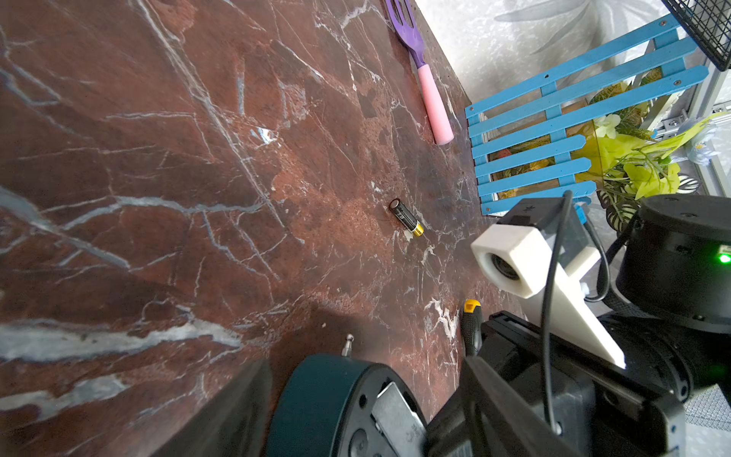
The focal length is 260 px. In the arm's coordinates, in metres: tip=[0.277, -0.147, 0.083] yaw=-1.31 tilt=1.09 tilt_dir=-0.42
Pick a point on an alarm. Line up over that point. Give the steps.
Alarm: at (315, 399)
Where the gripper would land: (261, 352)
Error right in the picture ≈ 0.014 m
Error up in the picture ≈ -0.018 m
Picture right, in the arm's axes = (cos(yaw), sin(yaw)) = (cos(-1.31), sin(-1.31)) = (0.258, -0.966)
Picture up, in the arm's axes = (-sin(yaw), cos(yaw)) = (0.966, 0.258)
Move = error right * picture right + error up * picture up = 0.014 * (0.258, -0.966) + (-0.018) * (0.966, 0.258) = (-0.014, -0.018) m
New position = tip + move = (0.277, -0.147) + (-0.014, -0.018) = (0.263, -0.165) m
Length of the move = sqrt((-0.014)^2 + (-0.018)^2) = 0.023 m
Lined up to begin with (within 0.02 m)? 0.023 >= 0.02, so no
